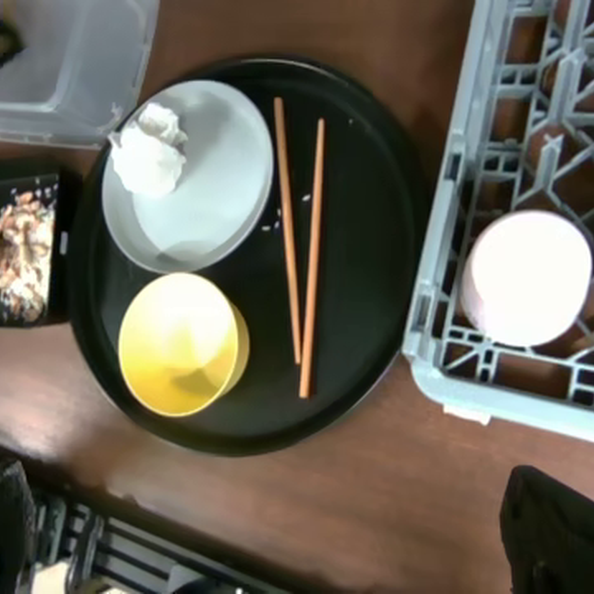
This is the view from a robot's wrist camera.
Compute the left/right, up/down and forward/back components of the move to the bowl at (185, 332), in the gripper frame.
Left by 7.3cm; down by 16.5cm; forward by 36.3cm.
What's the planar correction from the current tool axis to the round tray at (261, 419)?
Left by 0.3cm; down by 22.1cm.
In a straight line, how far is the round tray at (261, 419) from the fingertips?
37.9cm.
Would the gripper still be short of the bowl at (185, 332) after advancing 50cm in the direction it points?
No.
